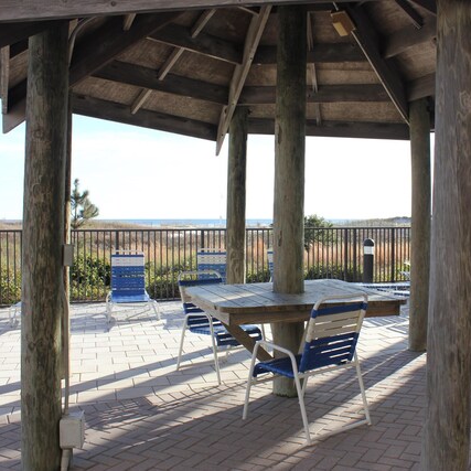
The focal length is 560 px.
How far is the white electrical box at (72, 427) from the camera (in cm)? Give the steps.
Opposite edges: (72, 411), (72, 448)
True size ≈ 21.1 cm
Size in pixels = 448 - 411 = 37 px
Distance from the camera = focal length × true size / size in pixels = 560 × 21.1 / 37 = 319.4 cm
